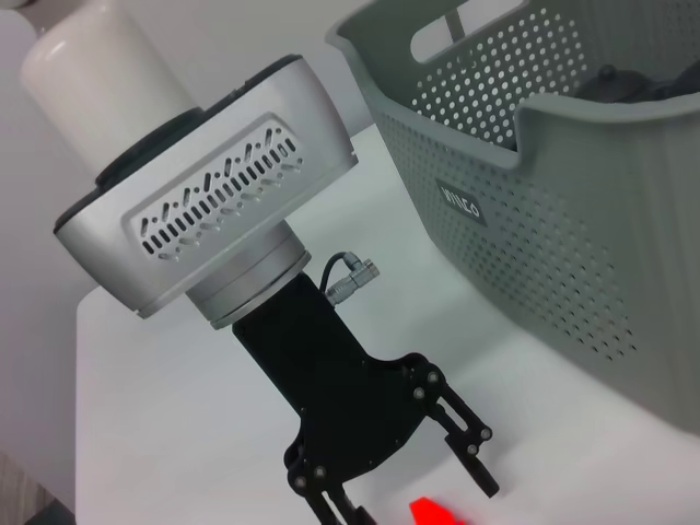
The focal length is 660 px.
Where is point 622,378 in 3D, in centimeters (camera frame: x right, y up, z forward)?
(13.8, -5.9, 34.7)

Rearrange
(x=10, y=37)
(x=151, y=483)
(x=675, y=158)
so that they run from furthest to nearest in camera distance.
(x=10, y=37) → (x=151, y=483) → (x=675, y=158)

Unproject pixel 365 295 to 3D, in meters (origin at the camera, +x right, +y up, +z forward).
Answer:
(0.008, -0.025, 0.553)

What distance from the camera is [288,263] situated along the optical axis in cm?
28.5

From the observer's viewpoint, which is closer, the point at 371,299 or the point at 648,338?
the point at 648,338

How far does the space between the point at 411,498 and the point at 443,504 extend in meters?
0.02

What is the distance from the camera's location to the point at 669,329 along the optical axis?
0.940 feet

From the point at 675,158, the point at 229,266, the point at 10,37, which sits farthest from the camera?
the point at 10,37

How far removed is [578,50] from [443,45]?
0.31 m

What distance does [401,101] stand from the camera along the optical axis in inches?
21.66

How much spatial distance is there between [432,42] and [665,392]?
2.112 ft

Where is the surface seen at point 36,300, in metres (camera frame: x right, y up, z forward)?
(-0.389, -0.042, 0.812)

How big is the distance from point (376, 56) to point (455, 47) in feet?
0.24

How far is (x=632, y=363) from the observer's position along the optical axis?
32.9 centimetres

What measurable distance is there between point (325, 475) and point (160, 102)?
0.577ft

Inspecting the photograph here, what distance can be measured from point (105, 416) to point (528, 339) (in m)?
0.37

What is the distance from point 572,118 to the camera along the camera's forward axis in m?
0.24

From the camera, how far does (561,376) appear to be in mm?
399

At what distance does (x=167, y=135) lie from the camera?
0.843ft

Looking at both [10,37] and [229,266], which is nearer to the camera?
[229,266]

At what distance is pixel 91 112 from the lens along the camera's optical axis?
0.26 meters

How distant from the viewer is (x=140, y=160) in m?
0.25

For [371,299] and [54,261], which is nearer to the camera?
[371,299]
